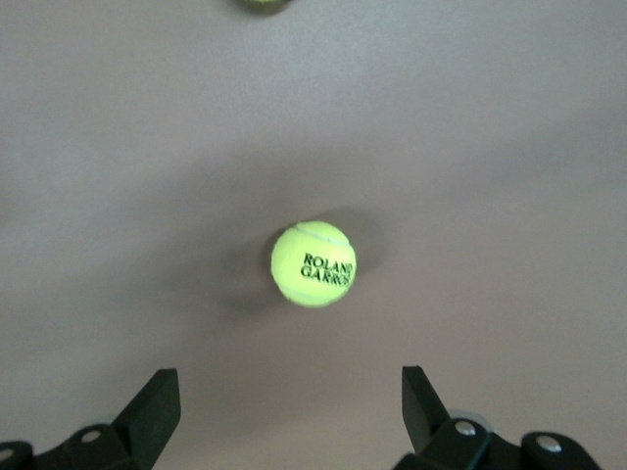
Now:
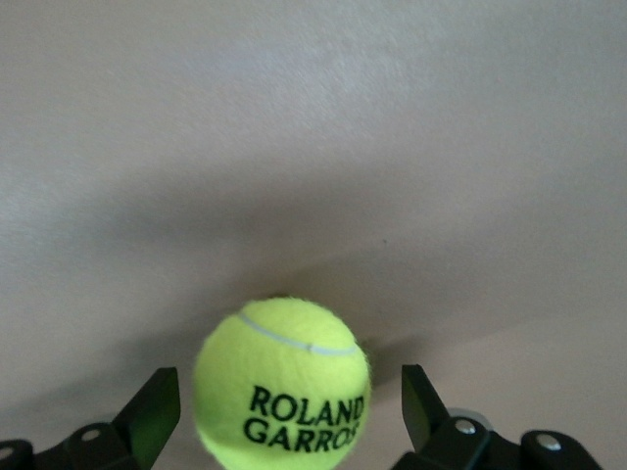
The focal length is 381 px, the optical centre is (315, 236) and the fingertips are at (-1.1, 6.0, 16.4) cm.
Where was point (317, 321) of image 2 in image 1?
[331, 229]
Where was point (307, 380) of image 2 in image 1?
[327, 252]
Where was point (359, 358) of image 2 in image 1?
[350, 248]
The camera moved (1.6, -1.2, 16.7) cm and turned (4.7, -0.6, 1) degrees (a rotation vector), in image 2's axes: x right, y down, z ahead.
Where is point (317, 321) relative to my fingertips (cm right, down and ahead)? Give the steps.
Match in image 1: (331, 229)
Lens distortion: small
With the camera's turn undone = (331, 229) rotated by (-4.7, 0.6, -1) degrees = (335, 260)
Parallax in y = 260 − 321 = -61 px
Pixels from centre = 260 − 236 = 24 px
Depth = (focal length × move down − pixels from centre × move ahead) / parallax = (381 × (-1.2) − 24 × 16.7) / (-61) = (-457.2 − 400.8) / (-61) = -858 / (-61) = 14.1 cm
Right of the camera = (x − centre x) × depth / focal length = (317 − 315) × 14.1 / 381 = 0.1 cm
Down from the camera = (y − centre y) × depth / focal length = (321 − 236) × 14.1 / 381 = 3.1 cm
From the fingertips = (right, down, depth) − fingertips = (0.1, 3.1, 14.1) − (-1.1, 6.0, 16.4) = (1.2, -2.9, -2.3) cm
Between the fingers? no
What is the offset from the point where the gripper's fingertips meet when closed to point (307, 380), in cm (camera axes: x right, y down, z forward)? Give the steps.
Match in image 1: (327, 252)
Lens distortion: small
With the camera's turn undone = (327, 252) rotated by (-4.7, 0.6, -1) degrees = (332, 283)
Parallax in y = 283 − 380 = -97 px
Pixels from centre = 283 − 236 = 47 px
Depth = (focal length × move down − pixels from centre × move ahead) / parallax = (381 × (-1.2) − 47 × 16.7) / (-97) = (-457.2 − 784.9) / (-97) = -1242.1 / (-97) = 12.8 cm
Right of the camera = (x − centre x) × depth / focal length = (307 − 315) × 12.8 / 381 = -0.3 cm
Down from the camera = (y − centre y) × depth / focal length = (380 − 236) × 12.8 / 381 = 4.8 cm
From the fingertips = (right, down, depth) − fingertips = (-0.3, 4.8, 12.8) − (-1.1, 6.0, 16.4) = (0.8, -1.2, -3.6) cm
Between the fingers? maybe
